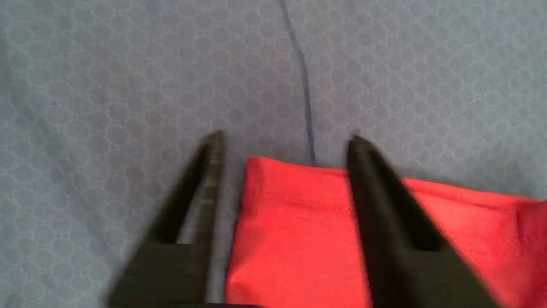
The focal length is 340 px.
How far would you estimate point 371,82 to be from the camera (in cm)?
15.8

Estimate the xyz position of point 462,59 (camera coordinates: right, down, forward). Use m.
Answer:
(0.089, -0.045, 0.166)

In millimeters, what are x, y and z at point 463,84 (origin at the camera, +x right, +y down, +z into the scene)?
(90, -33, 166)

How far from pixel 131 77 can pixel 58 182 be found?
0.169 ft

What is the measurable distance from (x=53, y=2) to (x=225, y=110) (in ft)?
0.270

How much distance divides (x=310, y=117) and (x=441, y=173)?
7.0 cm

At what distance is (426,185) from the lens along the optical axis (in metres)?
0.157

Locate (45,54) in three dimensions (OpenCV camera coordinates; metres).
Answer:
(-0.092, -0.040, 0.133)

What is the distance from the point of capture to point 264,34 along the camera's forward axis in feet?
0.491

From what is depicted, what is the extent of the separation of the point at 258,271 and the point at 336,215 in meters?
0.041

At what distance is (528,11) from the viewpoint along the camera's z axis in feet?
0.562

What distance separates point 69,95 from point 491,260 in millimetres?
203

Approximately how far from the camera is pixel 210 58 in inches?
5.71

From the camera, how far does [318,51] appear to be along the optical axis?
6.07 inches

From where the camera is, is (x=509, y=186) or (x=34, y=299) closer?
(x=34, y=299)

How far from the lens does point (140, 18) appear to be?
0.461 ft

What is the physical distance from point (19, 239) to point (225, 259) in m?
0.081

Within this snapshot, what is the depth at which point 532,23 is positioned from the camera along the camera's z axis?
0.564 feet

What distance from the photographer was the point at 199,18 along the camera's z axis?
145 millimetres
